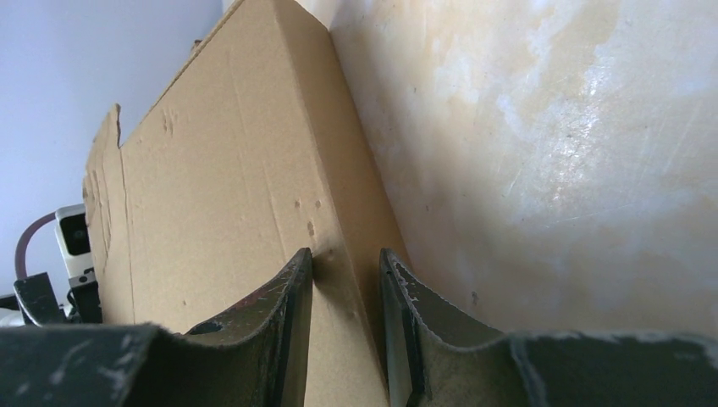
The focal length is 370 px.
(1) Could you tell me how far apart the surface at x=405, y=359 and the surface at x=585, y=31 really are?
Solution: 9.4 cm
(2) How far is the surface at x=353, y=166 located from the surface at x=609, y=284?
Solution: 11.4 cm
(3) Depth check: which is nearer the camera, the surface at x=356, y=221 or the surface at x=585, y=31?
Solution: the surface at x=585, y=31
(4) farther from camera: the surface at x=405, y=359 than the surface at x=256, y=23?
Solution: no
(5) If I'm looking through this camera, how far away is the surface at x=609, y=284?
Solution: 9.8 cm
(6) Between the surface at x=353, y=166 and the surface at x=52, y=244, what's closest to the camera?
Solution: the surface at x=353, y=166
